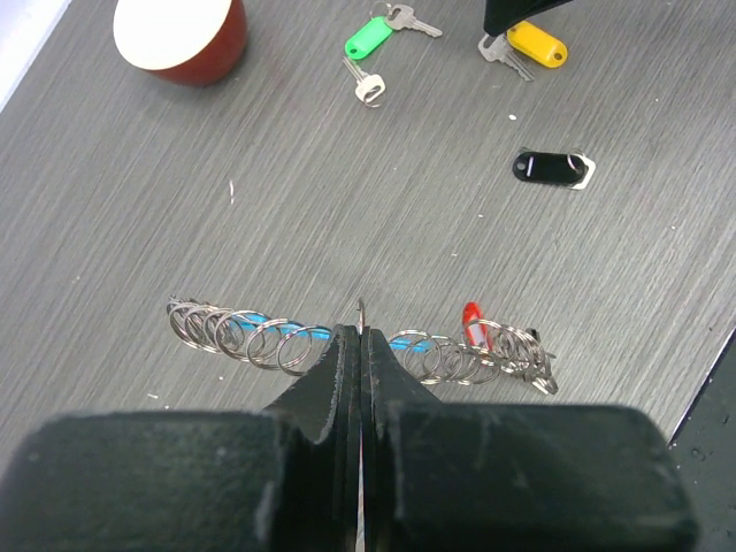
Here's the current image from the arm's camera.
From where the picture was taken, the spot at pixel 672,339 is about 11.1in away.
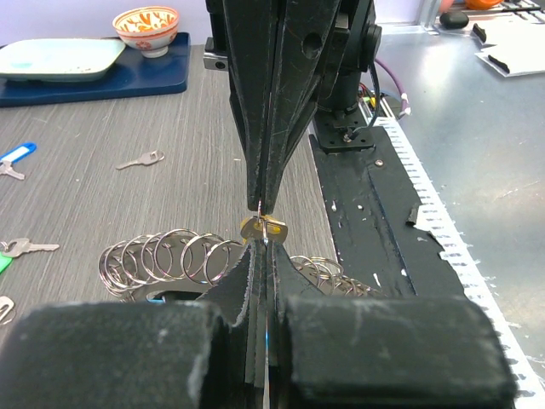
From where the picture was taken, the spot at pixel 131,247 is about 13.0in away.
